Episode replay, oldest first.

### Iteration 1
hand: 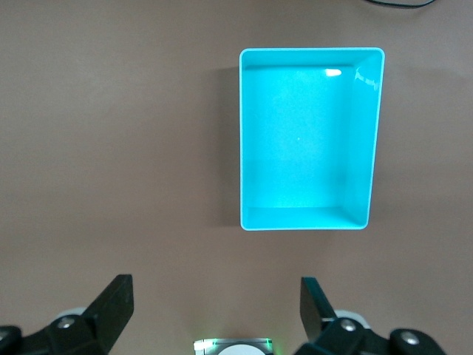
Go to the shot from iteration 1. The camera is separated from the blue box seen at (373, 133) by 20 inches.

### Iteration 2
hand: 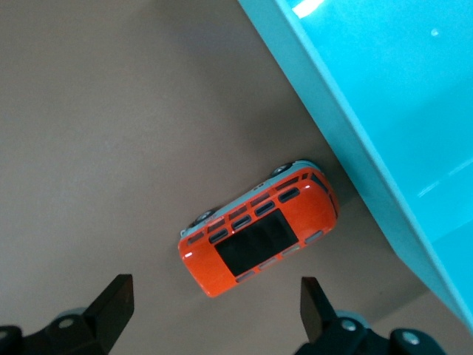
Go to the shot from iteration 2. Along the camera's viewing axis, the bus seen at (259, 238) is 7 inches out.
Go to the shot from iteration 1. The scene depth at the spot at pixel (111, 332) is 5 inches.
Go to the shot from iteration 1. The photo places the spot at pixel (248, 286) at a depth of 27 inches.
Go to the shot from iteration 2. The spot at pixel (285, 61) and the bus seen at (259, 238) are 5 inches apart.
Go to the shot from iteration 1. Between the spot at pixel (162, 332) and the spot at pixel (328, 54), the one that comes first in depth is the spot at pixel (328, 54).
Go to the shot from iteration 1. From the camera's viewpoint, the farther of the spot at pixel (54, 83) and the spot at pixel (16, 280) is the spot at pixel (16, 280).
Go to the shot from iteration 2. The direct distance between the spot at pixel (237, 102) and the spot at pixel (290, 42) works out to 4 inches.
